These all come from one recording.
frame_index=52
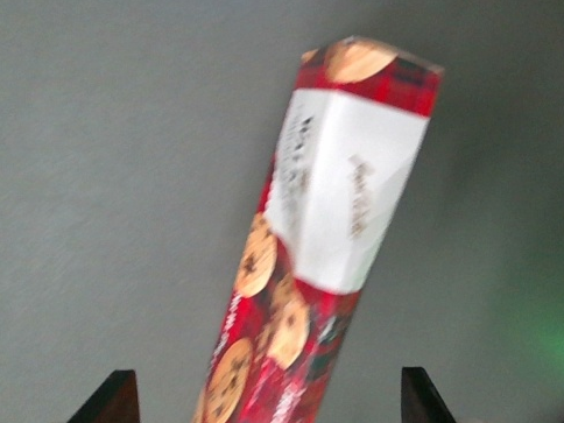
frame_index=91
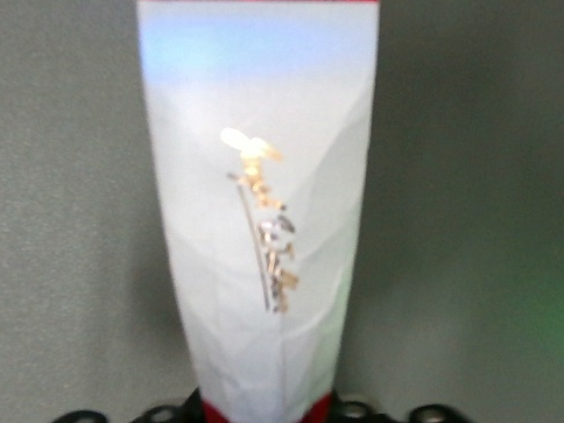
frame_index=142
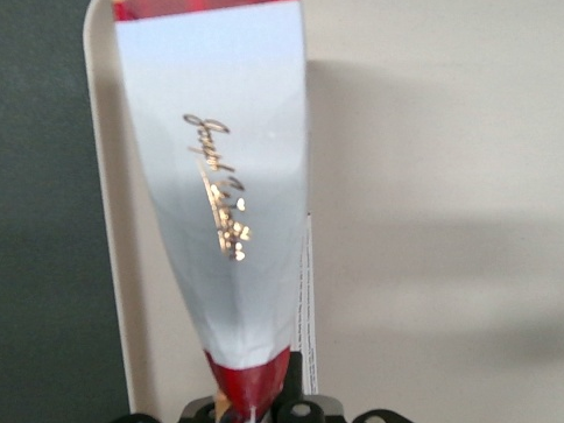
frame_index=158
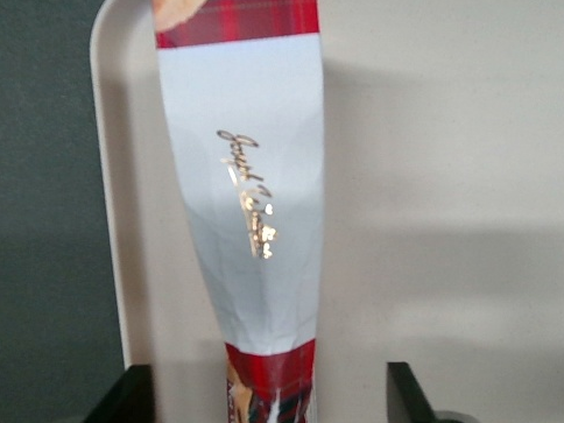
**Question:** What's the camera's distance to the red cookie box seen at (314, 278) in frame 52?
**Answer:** approx. 17.5 cm

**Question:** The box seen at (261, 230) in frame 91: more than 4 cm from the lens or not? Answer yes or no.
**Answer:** yes

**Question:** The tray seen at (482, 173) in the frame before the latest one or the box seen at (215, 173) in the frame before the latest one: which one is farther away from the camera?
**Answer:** the tray

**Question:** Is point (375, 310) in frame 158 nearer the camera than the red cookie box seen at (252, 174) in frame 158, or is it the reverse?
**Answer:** the red cookie box seen at (252, 174) in frame 158

